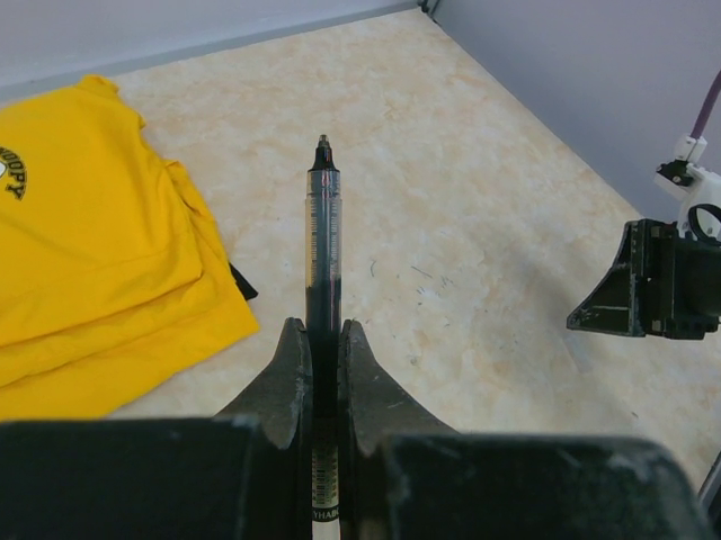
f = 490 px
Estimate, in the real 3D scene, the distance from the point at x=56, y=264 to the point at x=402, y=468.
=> 15.3 in
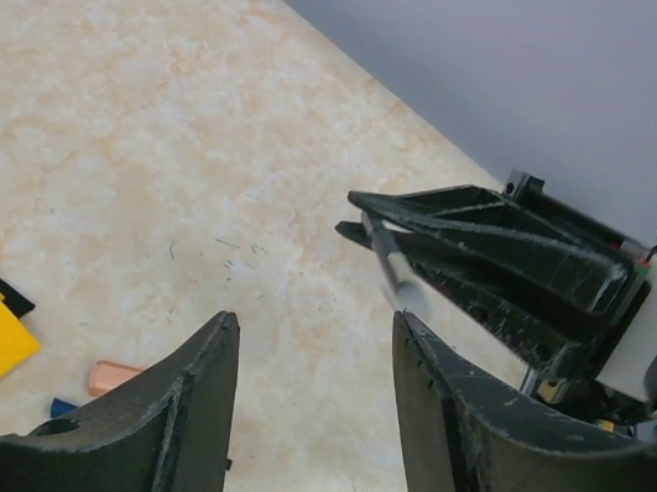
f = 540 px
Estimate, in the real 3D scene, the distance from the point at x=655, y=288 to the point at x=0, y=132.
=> 20.5 in
